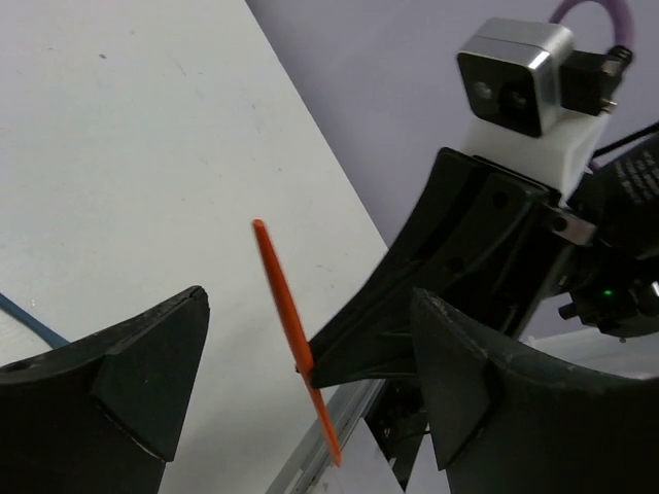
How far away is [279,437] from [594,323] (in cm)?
31.4

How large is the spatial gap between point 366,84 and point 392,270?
683 millimetres

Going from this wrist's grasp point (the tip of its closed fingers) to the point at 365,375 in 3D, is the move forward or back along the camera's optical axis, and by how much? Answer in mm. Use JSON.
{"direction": "forward", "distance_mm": 39}

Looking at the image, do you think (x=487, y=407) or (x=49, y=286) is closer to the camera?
(x=487, y=407)

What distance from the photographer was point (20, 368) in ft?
0.240

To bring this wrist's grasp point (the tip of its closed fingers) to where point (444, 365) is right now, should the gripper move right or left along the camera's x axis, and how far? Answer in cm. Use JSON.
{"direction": "right", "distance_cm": 3.7}

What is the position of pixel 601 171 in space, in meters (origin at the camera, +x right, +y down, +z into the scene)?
(0.156, -0.044, 0.222)

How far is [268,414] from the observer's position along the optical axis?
426 millimetres

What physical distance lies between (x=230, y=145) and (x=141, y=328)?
49.0 cm

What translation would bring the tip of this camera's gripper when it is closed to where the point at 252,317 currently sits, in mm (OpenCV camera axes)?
(-73, 59, 313)

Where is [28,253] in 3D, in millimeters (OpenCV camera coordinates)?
(-229, 2, 312)

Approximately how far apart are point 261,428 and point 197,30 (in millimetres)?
563

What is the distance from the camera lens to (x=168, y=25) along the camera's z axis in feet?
1.826

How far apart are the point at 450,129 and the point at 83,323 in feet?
2.178

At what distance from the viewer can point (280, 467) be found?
16.19 inches

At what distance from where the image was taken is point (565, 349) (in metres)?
0.489

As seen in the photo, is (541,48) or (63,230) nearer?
(541,48)

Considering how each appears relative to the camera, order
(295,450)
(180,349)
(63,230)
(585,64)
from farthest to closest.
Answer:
1. (295,450)
2. (63,230)
3. (585,64)
4. (180,349)

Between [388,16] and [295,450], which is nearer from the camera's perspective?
[295,450]

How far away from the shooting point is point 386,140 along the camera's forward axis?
2.624 ft

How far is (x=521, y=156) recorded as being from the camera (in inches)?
7.24

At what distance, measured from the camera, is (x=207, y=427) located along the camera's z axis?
36.8cm

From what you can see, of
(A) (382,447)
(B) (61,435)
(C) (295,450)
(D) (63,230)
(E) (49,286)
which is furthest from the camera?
(A) (382,447)

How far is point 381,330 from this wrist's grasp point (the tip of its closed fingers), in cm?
4.8

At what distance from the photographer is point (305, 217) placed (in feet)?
2.046

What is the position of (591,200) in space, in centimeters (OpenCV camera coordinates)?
(14.7, -2.8, 21.9)

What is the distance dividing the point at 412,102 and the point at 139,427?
76.7cm
